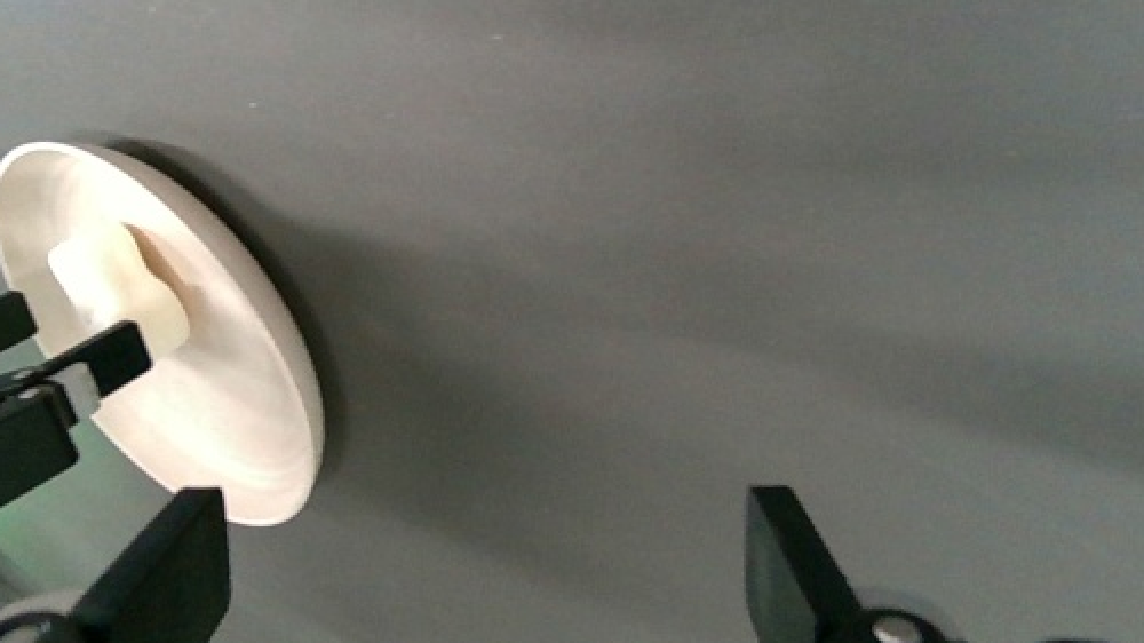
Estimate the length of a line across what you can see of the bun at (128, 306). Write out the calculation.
Real size ≈ 6.5 cm
Endpoints: (75, 233), (164, 356)
Apparent size = √((164 - 75)² + (356 - 233)²) = 152 px
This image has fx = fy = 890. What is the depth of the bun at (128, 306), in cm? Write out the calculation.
Depth = focal length × real size / apparent size = 890 × 6.5 / 152 = 38.1 cm
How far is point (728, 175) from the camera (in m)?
0.225
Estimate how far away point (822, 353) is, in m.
0.235
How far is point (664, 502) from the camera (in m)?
0.295
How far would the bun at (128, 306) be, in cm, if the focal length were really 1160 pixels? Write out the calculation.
Depth = focal length × real size / apparent size = 1160 × 6.5 / 152 = 49.6 cm
